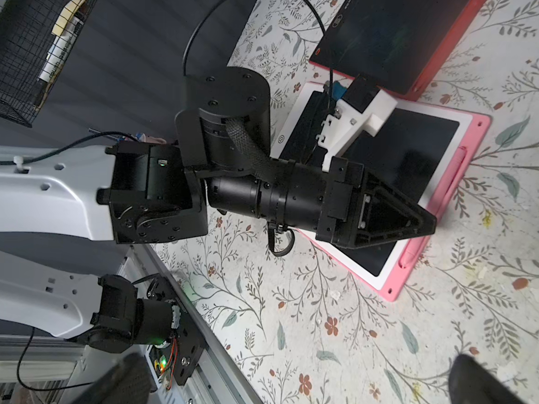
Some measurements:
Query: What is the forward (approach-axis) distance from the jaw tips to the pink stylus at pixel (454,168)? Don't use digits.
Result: twenty-one centimetres
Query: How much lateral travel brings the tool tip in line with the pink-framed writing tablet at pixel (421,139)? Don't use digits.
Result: thirteen centimetres right
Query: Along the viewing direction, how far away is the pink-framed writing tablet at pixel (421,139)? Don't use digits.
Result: thirty-three centimetres
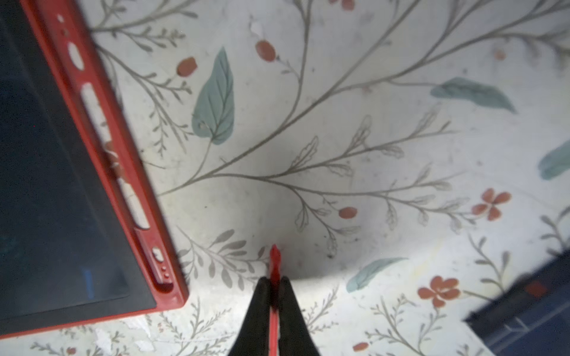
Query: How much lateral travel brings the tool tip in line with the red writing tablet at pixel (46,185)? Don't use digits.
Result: ten centimetres left
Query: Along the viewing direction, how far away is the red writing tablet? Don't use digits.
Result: nine centimetres
